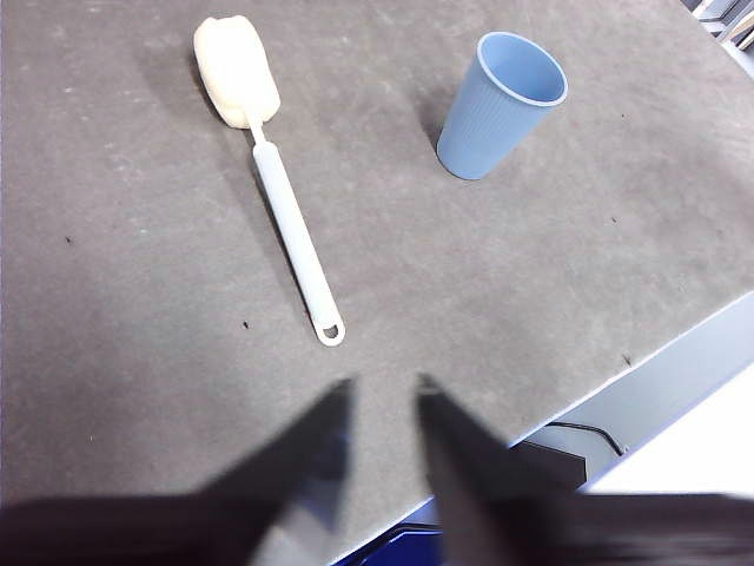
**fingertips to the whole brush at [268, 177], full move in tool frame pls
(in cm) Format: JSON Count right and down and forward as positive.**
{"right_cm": -8.8, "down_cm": -0.6, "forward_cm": 28.7}

